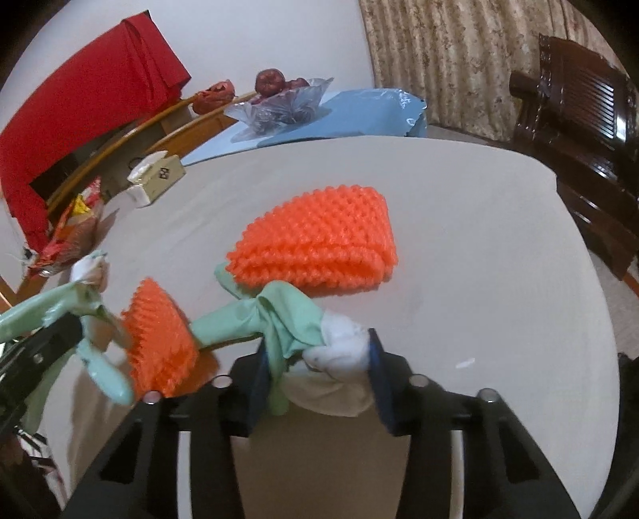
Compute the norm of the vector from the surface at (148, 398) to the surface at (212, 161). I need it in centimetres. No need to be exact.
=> 52 cm
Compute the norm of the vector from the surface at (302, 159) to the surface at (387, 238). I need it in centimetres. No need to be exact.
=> 24 cm
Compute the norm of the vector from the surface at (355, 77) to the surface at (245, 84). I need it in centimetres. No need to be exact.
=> 107 cm
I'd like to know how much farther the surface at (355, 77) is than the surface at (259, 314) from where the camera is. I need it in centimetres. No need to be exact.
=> 156 cm
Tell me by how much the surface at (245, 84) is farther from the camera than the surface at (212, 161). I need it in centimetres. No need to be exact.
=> 79 cm
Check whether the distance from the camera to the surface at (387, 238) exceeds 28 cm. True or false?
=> False
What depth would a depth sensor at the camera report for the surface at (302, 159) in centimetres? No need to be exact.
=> 32 cm
